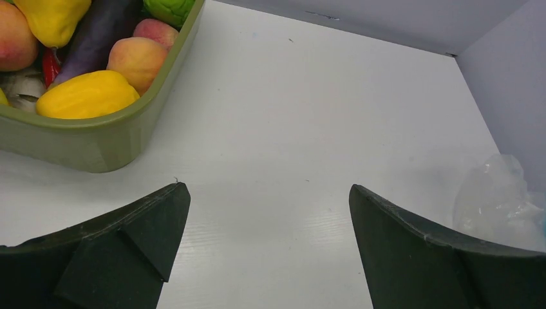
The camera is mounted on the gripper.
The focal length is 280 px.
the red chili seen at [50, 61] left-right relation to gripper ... left
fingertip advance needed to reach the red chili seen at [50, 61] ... 21.0cm
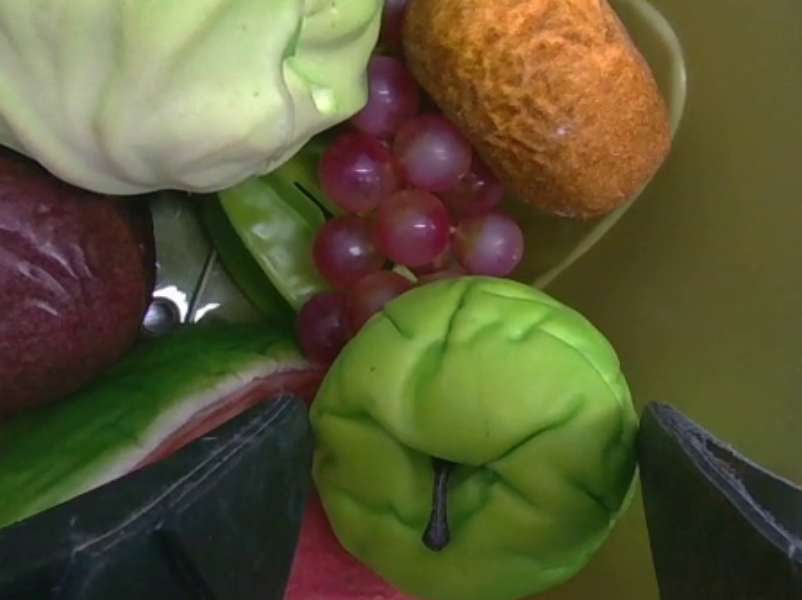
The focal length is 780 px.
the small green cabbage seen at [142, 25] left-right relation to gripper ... left
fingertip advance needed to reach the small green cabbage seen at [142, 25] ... 2.6cm
